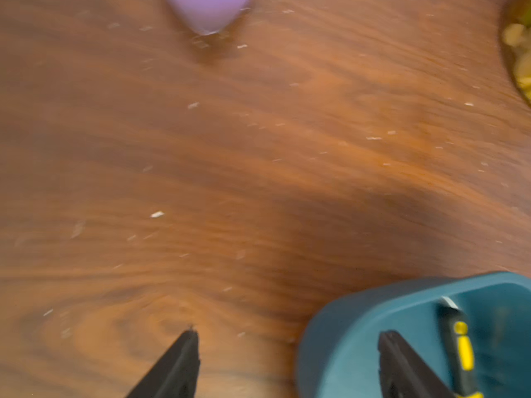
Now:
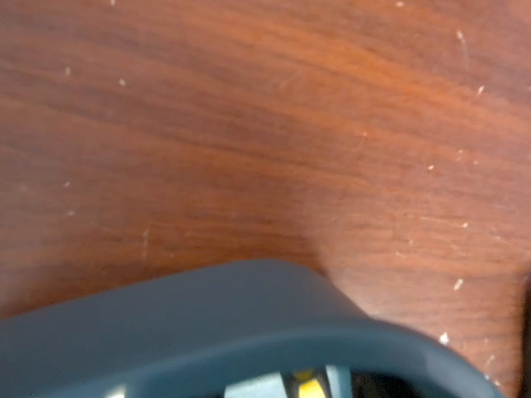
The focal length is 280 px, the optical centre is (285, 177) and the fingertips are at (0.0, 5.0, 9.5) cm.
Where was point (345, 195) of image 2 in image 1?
[465, 251]
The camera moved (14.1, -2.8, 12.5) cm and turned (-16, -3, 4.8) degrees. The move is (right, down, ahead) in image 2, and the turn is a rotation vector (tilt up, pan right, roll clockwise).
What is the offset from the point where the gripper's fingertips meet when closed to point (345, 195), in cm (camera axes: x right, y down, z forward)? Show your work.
In image 1: (465, 251)
Lens distortion: small
Corrected for the turn = (465, 251) rotated by (16, 3, -4.8) degrees = (484, 156)
Disparity in x = 484 - 345 = 139 px
Pixels from centre = 484 - 285 = 199 px
Depth = (focal length × move right - pixels from centre × move ahead) / disparity = (280 × 14.1 - 199 × 12.5) / 139 = (3948 - 2487.5) / 139 = 1460.5 / 139 = 10.5 cm
Right of the camera = (x - centre x) × depth / focal length = (345 - 285) × 10.5 / 280 = 2.2 cm
Down from the camera = (y - centre y) × depth / focal length = (195 - 177) × 10.5 / 280 = 0.7 cm
Offset = (right, down, depth) - fingertips = (2.2, 0.7, 10.5) - (0.0, 5.0, 9.5) = (2.2, -4.3, 1.0) cm
Between the fingers? no
